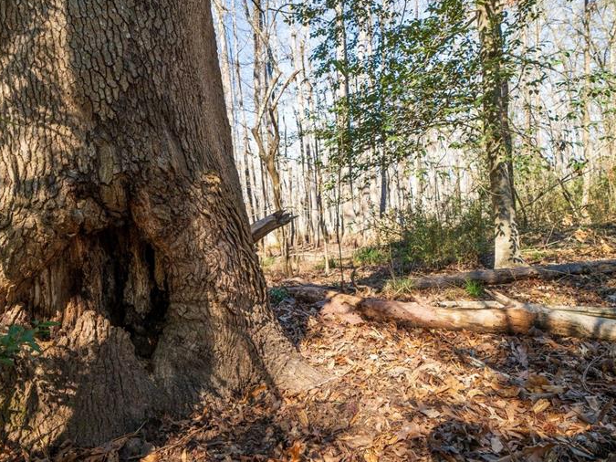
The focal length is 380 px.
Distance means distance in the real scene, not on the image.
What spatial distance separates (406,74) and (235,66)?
1576cm

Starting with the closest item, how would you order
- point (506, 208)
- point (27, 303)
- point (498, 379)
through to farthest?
point (27, 303) < point (498, 379) < point (506, 208)

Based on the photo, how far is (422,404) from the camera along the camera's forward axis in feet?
7.41

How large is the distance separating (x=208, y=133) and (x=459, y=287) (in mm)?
4041

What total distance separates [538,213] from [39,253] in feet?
34.0

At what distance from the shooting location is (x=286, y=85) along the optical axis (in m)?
6.02

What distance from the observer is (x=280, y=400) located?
2.30 metres

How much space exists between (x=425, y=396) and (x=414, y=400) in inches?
3.5

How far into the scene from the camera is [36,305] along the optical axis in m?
1.83

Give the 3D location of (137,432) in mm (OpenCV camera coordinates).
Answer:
(-938, 1106, 1888)

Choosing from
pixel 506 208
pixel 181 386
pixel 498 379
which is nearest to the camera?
pixel 181 386

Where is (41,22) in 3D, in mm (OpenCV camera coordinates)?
(-1333, -1035, 1805)

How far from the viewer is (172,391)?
2129mm

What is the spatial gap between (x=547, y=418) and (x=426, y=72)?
4156 mm

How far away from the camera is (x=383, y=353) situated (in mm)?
2949

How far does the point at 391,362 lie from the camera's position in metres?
2.83

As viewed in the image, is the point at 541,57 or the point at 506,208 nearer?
the point at 541,57

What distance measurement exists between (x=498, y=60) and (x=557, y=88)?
0.94 meters

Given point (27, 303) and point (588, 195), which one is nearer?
point (27, 303)

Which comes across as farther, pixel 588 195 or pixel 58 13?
pixel 588 195

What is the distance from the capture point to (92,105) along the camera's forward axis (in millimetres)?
1912

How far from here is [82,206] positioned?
6.17ft

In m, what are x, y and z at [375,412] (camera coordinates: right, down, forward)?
(0.37, 1.04, 2.18)
